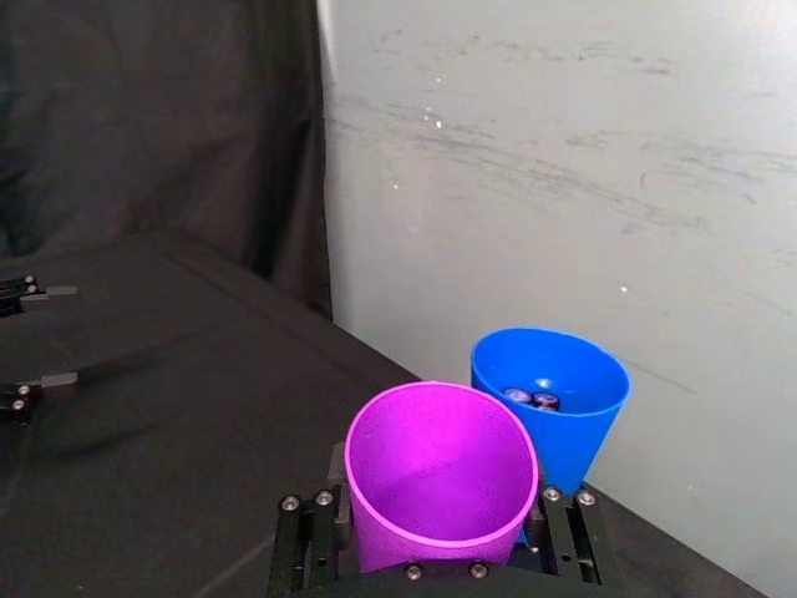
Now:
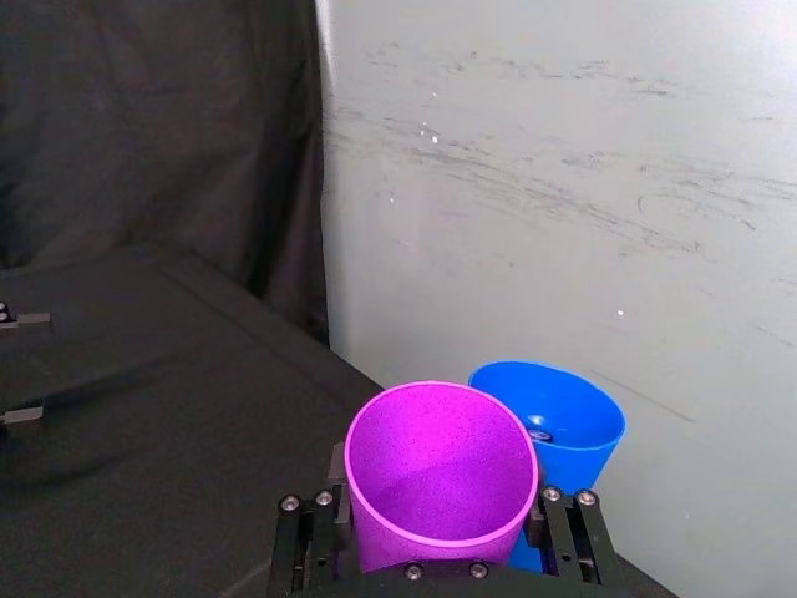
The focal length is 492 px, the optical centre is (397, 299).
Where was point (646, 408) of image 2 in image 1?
[650, 382]
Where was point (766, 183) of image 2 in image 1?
[766, 157]
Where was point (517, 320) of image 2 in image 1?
[522, 301]
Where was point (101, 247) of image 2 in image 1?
[108, 235]
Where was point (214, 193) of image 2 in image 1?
[219, 181]
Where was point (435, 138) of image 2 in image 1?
[439, 124]
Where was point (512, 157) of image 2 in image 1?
[516, 140]
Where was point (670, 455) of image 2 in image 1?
[674, 428]
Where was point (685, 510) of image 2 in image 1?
[688, 481]
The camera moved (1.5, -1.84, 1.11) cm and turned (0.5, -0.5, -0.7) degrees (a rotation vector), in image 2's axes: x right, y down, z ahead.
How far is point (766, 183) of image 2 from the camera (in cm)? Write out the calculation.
Match in image 1: (766, 157)
Lens distortion: small
Without the rotation = (766, 157) rotated by (-0.5, 0.5, 0.7) degrees = (774, 165)
Disparity in y = 165 - 183 = -18 px
Pixels from centre = 165 - 299 = -134 px
Depth = (focal length * move down - pixels from centre * move ahead) / disparity = (492 * (-1.84) - (-134) * 1.11) / (-18) = (-905.28 - (-148.74)) / (-18) = -756.54 / (-18) = 42.0 cm
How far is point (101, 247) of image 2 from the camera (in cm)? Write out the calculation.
Match in image 1: (108, 235)
Lens distortion: small
Without the rotation = (108, 235) rotated by (-0.5, 0.5, 0.7) degrees = (115, 236)
Disparity in x = 115 - 101 = 14 px
Pixels from centre = 115 - 397 = -282 px
Depth = (focal length * move right - pixels from centre * move ahead) / disparity = (492 * 1.5 - (-282) * 1.11) / 14 = (738 - (-313.02)) / 14 = 1051.02 / 14 = 75.1 cm
